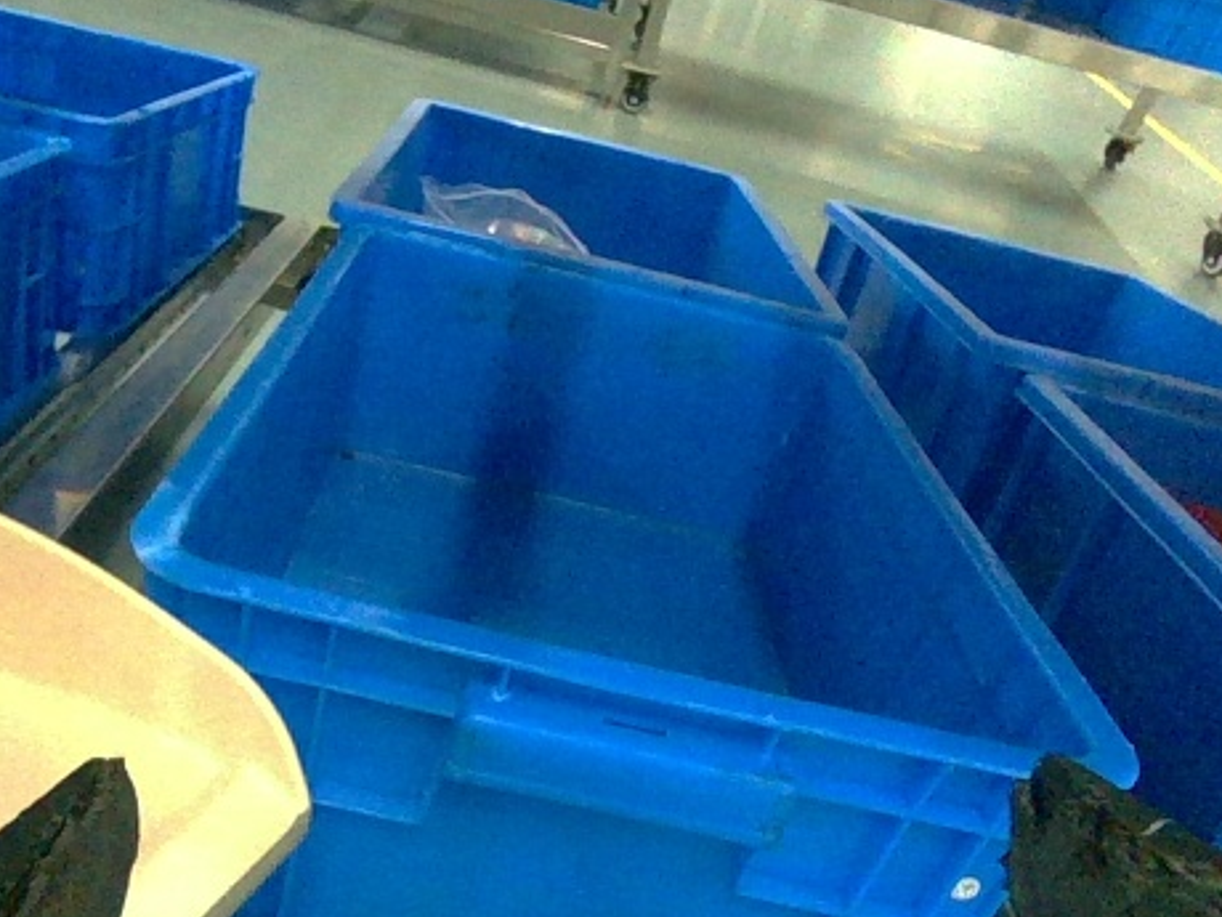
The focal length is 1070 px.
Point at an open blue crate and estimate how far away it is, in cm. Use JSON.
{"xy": [633, 588], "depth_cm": 67.5}
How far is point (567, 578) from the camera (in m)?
0.671
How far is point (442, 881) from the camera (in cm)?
36.8
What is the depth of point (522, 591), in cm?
65.2
